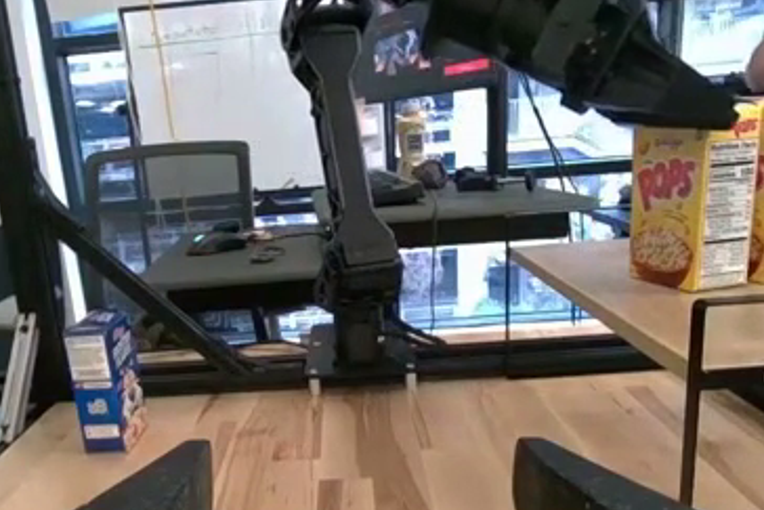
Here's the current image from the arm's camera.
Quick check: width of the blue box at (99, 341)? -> 6.2 centimetres
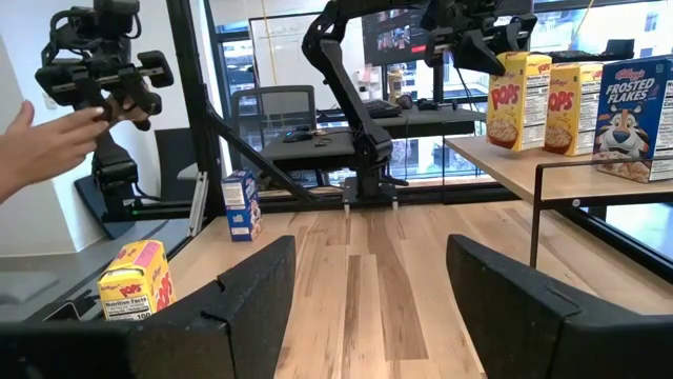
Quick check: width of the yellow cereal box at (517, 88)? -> 7.6 centimetres
